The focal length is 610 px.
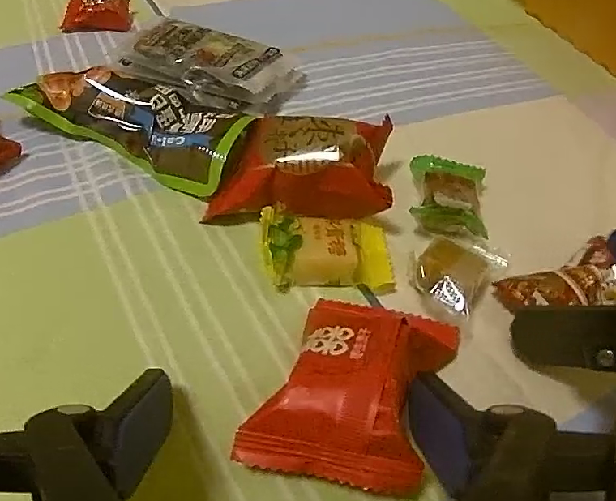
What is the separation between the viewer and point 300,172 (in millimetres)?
206

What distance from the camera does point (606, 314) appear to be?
0.15 metres

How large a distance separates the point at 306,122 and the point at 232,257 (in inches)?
2.20

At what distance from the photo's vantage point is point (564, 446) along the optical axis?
0.09 metres

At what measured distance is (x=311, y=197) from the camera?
211mm

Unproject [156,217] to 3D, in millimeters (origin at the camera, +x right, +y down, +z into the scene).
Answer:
(-55, -12, 215)

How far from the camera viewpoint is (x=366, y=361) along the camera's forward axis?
0.15 meters

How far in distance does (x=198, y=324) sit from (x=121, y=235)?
0.156 feet

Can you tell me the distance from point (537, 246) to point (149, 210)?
14.8cm

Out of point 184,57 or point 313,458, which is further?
point 184,57

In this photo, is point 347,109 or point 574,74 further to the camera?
point 574,74

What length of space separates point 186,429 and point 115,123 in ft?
0.42

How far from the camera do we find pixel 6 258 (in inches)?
7.60

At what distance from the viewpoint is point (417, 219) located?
0.22 meters

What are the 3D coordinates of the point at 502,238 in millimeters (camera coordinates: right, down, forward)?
(75, -4, 225)

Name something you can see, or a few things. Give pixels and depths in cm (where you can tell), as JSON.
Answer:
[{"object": "yellow packet", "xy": [321, 254], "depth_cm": 19.9}, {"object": "clear-wrapped brown sweet", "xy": [451, 274]}, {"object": "green-edged bag", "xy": [130, 124], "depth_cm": 22.8}, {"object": "green candy", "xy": [447, 197], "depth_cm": 22.0}, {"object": "red square packet", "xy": [341, 396], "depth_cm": 14.9}, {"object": "big red bag", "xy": [301, 173], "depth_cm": 20.6}]

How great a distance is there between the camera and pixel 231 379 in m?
0.17

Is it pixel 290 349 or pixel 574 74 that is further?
pixel 574 74
